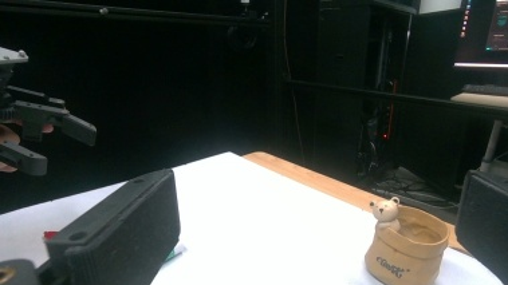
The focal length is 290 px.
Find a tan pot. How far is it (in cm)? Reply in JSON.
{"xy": [405, 257], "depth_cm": 30.7}
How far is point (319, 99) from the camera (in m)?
1.486
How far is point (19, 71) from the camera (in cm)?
88.5
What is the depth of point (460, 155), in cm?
159.4
